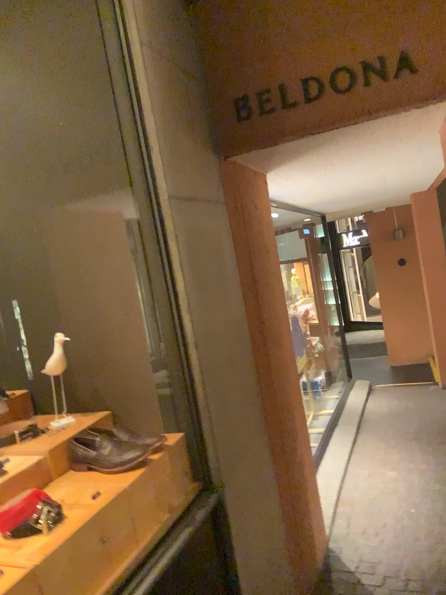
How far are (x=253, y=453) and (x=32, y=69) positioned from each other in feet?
5.55

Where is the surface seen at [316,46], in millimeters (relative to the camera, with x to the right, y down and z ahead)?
(364, -946, 1916)

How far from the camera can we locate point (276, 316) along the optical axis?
2.47 meters

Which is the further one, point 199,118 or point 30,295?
point 199,118

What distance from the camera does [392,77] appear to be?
1.85 m

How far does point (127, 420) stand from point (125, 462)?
0.33m

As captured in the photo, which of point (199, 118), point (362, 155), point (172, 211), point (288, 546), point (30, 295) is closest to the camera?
point (172, 211)

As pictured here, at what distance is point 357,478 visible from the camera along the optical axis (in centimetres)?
370

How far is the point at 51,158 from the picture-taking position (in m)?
1.77

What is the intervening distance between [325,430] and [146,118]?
3917 millimetres

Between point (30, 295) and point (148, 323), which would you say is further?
point (30, 295)

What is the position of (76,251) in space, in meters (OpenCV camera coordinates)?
(-0.52, -0.14, 1.78)

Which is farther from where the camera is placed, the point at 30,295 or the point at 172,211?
the point at 30,295

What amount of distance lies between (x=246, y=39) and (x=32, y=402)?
5.44ft

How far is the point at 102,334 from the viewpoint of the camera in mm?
1777

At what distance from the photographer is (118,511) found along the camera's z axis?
1.34 m

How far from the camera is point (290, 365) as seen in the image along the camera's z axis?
99.6 inches

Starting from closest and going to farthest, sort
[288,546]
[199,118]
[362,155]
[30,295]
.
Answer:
[30,295]
[199,118]
[288,546]
[362,155]

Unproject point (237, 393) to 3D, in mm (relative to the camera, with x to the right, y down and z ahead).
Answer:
(60, 406, 1975)

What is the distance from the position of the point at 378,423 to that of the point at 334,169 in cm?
301

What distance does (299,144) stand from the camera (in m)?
2.12

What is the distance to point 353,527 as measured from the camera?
2994 millimetres

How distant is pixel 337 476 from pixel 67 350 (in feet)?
8.82
